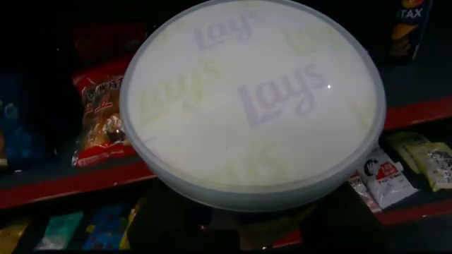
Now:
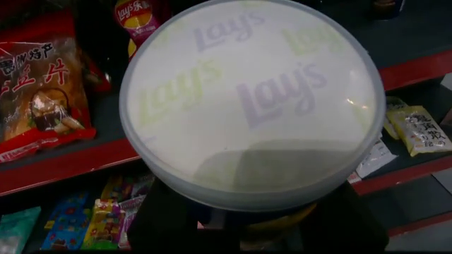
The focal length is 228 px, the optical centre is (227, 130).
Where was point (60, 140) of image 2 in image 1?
[124, 152]
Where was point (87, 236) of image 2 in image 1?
[122, 241]
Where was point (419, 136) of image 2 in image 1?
[442, 172]
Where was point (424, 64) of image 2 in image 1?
[431, 106]
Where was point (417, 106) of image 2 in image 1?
[440, 142]
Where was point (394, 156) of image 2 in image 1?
[415, 190]
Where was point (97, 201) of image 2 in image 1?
[133, 211]
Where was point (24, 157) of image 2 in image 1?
[97, 163]
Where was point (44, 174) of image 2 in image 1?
[112, 178]
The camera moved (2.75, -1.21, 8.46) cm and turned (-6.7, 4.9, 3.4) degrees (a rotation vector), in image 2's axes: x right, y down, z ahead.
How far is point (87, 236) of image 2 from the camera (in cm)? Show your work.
Match in image 1: (122, 241)
Lens distortion: small
Corrected for the turn = (122, 241) rotated by (6.7, -4.9, -3.4) degrees = (110, 220)
Parallax in x = 110 - 87 = 23 px
Pixels from centre = 110 - 227 = -117 px
Depth = (focal length * move right - pixels from centre * move ahead) / parallax = (228 * 2.75 - (-117) * 8.46) / 23 = (627 - (-989.82)) / 23 = 1616.82 / 23 = 70.3 cm
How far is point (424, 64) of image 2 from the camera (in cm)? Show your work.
Match in image 1: (431, 106)
Lens distortion: small
Corrected for the turn = (431, 106) rotated by (6.7, -4.9, -3.4) degrees = (400, 70)
Parallax in x = 400 - 424 = -24 px
Pixels from centre = 400 - 227 = 173 px
Depth = (focal length * move right - pixels from centre * move ahead) / parallax = (228 * 2.75 - 173 * 8.46) / (-24) = (627 - 1463.58) / (-24) = -836.58 / (-24) = 34.9 cm
